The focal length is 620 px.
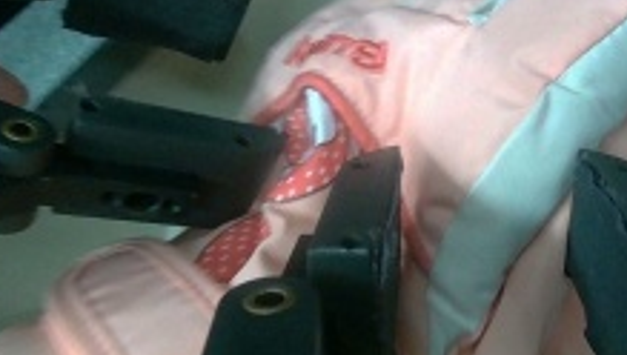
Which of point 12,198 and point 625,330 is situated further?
point 12,198

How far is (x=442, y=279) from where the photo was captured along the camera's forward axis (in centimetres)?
9.3

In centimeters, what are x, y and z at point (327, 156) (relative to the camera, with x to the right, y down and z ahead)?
(0.3, -0.4, 10.8)

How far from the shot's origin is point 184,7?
0.540ft

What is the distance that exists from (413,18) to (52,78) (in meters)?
0.12

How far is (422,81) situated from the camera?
0.10m

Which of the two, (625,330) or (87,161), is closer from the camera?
(625,330)

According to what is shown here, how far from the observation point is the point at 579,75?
87 millimetres

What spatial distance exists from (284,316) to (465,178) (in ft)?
0.13

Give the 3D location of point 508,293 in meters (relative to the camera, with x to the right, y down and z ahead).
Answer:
(0.030, 0.018, 0.094)

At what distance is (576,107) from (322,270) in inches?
1.84

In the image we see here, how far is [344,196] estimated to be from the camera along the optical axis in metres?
0.08

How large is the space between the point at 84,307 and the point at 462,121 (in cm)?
6.7

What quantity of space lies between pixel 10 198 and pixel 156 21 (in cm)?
7.5

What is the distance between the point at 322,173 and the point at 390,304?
32mm

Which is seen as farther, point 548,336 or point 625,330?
point 548,336

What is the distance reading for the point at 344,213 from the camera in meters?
0.08

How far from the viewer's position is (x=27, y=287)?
0.21m

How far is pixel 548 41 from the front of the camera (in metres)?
0.09

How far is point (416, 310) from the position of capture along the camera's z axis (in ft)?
0.31

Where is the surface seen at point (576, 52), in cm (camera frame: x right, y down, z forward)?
(3.9, -1.9, 8.7)
